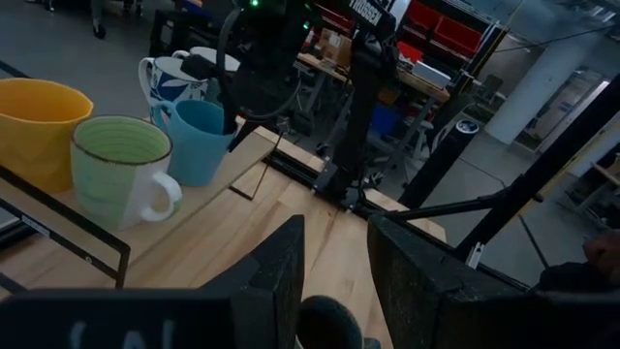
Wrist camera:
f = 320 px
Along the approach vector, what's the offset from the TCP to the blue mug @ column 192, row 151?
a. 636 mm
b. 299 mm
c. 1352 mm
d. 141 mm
b
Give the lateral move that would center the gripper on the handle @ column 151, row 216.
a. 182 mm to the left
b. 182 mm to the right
a
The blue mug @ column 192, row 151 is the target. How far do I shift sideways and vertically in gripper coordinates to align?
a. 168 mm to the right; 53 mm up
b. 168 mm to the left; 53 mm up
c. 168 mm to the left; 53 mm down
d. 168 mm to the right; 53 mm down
c
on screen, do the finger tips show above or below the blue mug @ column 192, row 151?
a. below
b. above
a
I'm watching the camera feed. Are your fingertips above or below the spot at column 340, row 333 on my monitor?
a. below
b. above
b
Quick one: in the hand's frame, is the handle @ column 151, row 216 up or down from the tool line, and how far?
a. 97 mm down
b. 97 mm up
a
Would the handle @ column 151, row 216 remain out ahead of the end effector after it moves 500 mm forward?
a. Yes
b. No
b
